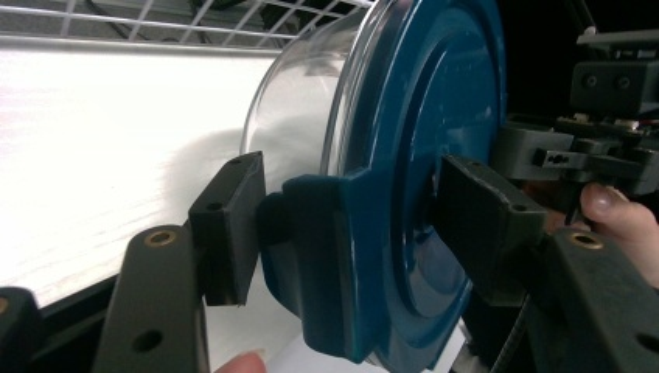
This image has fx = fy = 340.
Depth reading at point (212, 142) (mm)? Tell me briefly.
The depth is 380mm.
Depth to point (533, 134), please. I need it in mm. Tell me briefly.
About 157mm from the camera.
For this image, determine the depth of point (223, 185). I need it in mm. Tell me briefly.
89mm, roughly.
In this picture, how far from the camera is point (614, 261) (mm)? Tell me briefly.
It's about 63mm away.
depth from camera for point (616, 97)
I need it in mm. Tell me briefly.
Depth: 209mm.
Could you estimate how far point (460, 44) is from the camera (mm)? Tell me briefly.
I'd estimate 123mm.
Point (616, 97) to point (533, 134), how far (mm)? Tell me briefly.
Estimated: 104mm.
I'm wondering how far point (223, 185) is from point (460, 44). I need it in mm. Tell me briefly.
Around 98mm, point to point.
